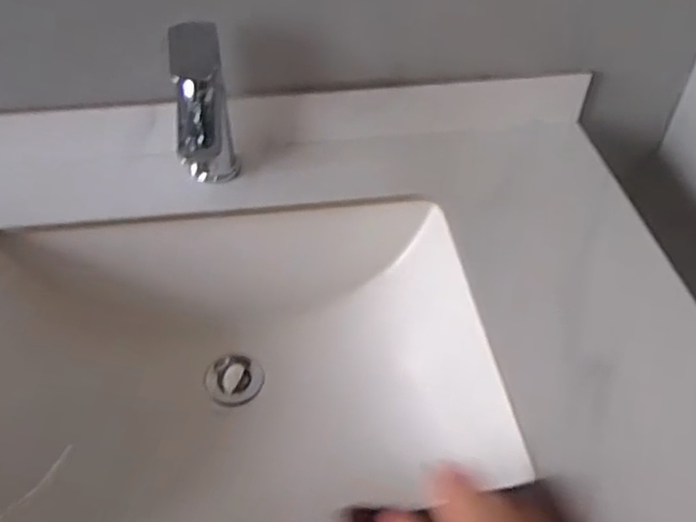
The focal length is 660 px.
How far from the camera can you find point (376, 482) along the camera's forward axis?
54.6 centimetres

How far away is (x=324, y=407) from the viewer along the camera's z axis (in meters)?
0.618

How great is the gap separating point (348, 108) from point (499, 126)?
169 millimetres

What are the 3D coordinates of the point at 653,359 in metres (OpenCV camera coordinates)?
(0.238, 0.076, 0.531)

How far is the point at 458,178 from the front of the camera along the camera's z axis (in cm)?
74.5

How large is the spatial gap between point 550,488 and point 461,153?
1.307 feet

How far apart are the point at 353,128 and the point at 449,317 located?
25.5 cm

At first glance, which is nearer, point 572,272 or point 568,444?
point 568,444

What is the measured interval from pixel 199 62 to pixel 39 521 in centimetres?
39.7

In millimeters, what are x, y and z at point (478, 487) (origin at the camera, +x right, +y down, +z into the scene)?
(83, 144, 438)

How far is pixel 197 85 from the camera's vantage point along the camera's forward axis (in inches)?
23.03

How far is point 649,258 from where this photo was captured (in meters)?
0.592

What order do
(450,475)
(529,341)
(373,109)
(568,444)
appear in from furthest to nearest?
(373,109), (529,341), (568,444), (450,475)

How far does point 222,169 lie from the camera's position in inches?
26.17

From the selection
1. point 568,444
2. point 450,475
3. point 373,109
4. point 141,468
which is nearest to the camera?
point 450,475

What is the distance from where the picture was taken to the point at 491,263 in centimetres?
60.0

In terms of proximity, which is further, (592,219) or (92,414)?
(592,219)

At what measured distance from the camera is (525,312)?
56.5 cm

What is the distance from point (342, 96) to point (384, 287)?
0.717ft

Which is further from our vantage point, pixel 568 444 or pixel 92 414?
pixel 92 414

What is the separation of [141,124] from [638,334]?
0.492m

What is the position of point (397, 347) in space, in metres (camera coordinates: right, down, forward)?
(0.044, 0.077, 0.603)

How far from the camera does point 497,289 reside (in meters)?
0.581
